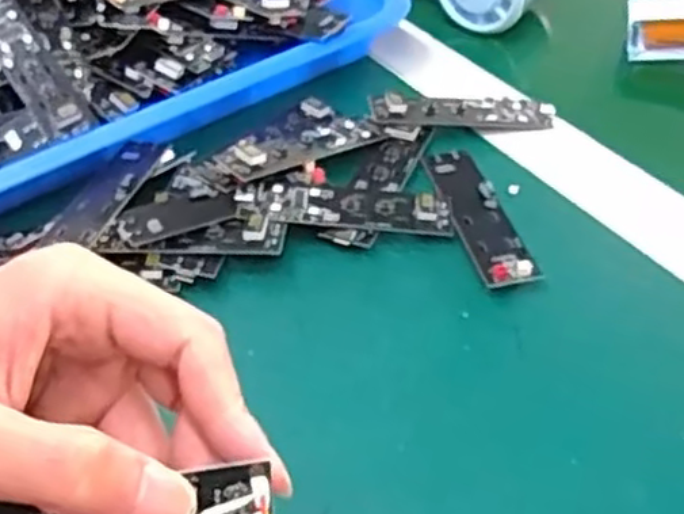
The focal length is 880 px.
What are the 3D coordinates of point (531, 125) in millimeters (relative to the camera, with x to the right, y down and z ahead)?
(95, -66, 437)

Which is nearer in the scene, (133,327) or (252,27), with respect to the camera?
(133,327)

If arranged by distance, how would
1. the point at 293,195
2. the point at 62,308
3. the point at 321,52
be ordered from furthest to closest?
1. the point at 321,52
2. the point at 293,195
3. the point at 62,308

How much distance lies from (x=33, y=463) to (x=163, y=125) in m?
0.242

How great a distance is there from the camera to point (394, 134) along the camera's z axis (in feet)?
1.378

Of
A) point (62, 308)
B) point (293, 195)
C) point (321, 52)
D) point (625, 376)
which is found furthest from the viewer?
point (321, 52)

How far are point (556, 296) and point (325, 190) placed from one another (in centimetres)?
10.7

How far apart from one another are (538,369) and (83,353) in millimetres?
172

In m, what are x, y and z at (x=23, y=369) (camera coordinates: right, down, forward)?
(-0.081, 0.028, 0.225)

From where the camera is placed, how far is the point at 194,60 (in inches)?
17.17

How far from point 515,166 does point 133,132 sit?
0.592 feet

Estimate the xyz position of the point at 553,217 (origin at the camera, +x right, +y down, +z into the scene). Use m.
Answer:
(0.094, -0.018, 0.393)

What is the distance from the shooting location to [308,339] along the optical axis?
0.349 metres

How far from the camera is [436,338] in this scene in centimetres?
34.4

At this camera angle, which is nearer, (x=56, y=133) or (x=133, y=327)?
(x=133, y=327)

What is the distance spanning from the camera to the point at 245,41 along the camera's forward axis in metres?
0.456

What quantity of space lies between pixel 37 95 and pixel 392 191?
16.7 cm

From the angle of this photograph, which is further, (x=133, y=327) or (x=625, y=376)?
(x=625, y=376)

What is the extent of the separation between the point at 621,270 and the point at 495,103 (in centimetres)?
11.9

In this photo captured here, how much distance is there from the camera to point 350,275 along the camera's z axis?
367 mm

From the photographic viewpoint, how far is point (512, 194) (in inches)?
15.87

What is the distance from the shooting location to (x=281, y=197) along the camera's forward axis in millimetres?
379

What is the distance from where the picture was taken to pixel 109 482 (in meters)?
0.202
